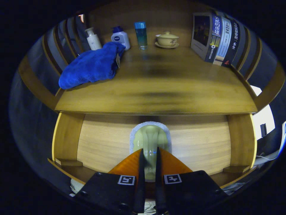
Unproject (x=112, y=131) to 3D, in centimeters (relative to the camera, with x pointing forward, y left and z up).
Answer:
(25.8, 8.8, -7.7)

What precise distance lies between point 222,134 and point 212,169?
12.3 centimetres

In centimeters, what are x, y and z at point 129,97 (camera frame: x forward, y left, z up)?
(17.6, 2.4, 2.0)

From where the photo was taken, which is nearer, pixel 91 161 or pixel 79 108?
pixel 79 108

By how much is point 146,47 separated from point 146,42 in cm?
2.5

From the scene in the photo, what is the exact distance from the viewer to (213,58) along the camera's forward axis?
194mm

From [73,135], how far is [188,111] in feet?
1.054

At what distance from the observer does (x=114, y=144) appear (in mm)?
237

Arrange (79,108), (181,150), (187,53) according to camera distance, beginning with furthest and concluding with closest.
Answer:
(187,53)
(181,150)
(79,108)

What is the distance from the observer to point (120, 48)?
231mm

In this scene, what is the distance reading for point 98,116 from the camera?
29.3 cm

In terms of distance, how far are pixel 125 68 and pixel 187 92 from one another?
0.546 ft

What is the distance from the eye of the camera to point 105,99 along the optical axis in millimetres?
182

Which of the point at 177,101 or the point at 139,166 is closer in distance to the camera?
the point at 139,166

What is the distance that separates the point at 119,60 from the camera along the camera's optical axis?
0.858 feet

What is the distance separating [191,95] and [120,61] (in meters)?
0.230

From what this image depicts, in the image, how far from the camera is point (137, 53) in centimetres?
27.8

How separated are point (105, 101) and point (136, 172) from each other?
0.150m

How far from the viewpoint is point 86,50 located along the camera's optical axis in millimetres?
270

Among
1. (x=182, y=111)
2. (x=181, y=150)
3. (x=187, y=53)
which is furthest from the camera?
(x=187, y=53)

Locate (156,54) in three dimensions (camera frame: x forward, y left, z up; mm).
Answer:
(262, -37, 191)

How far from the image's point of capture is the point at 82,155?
0.740ft

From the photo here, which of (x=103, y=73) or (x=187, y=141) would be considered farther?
(x=187, y=141)
